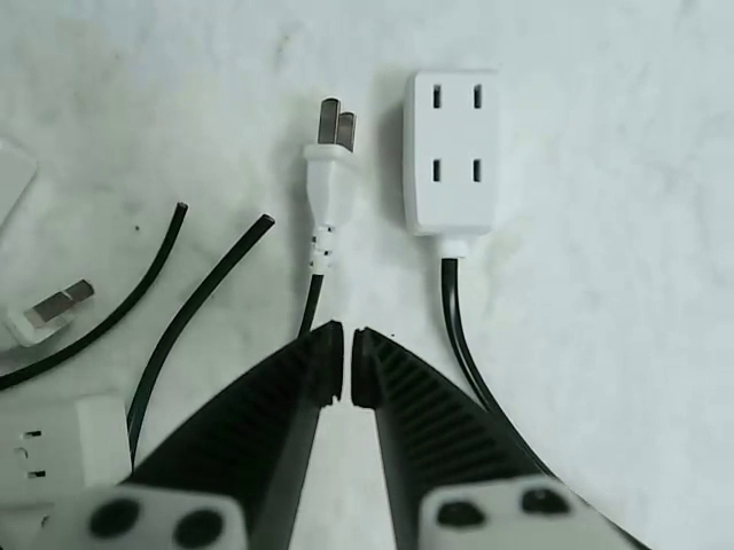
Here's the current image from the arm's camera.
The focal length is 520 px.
The straight-line distance between the surface at x=380, y=380 and the surface at x=286, y=370 is 21 millimeters.
Weighing the surface at x=380, y=380 against the surface at x=729, y=317 for camera distance, the nearer is the surface at x=380, y=380.
Of the surface at x=428, y=290 and the surface at x=251, y=397, the more remote from the camera is the surface at x=428, y=290.
Between the surface at x=286, y=370 and the surface at x=701, y=81, the object deeper in the scene is the surface at x=701, y=81.
The camera depth at the surface at x=457, y=81 is 155 millimeters.
